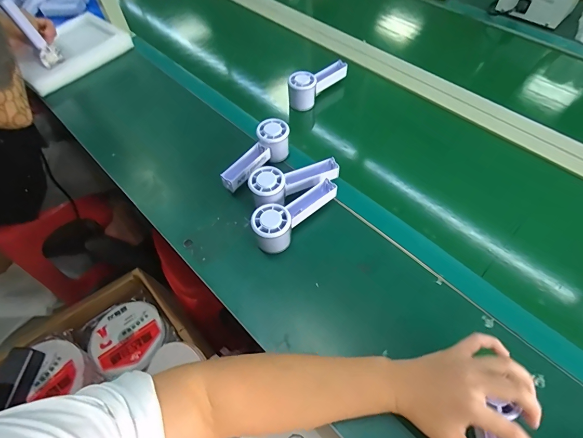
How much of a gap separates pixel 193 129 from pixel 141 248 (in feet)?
1.561

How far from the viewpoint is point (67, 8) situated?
98.3 centimetres

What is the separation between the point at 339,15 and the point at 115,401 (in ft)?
7.649

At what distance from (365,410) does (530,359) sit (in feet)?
0.756

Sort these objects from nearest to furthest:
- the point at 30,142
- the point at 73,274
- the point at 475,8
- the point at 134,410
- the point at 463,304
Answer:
the point at 134,410 → the point at 463,304 → the point at 30,142 → the point at 475,8 → the point at 73,274

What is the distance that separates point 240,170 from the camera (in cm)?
58.5

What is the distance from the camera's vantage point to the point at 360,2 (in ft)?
6.720

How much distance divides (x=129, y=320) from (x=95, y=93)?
60.8 cm

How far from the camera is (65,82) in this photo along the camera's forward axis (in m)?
0.806

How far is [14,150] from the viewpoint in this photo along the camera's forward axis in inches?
33.11

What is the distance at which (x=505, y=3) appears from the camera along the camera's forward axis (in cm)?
90.6

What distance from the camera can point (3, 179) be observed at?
2.903 feet

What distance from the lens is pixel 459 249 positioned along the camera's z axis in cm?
51.6

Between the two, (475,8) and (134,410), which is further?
(475,8)

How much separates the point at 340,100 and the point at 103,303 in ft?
2.692

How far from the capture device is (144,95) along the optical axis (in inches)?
36.04

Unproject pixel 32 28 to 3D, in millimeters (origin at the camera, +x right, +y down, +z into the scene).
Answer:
(-609, -448, 783)

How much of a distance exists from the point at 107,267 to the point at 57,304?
291mm

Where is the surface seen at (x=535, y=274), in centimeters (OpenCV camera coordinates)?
(36.2, 8.3, 49.4)

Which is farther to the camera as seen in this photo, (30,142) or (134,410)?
(30,142)

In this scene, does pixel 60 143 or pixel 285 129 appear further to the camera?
pixel 60 143

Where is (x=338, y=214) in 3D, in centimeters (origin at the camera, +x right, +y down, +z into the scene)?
(7.9, -0.8, 55.8)

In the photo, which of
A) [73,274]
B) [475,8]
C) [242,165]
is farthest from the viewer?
[73,274]
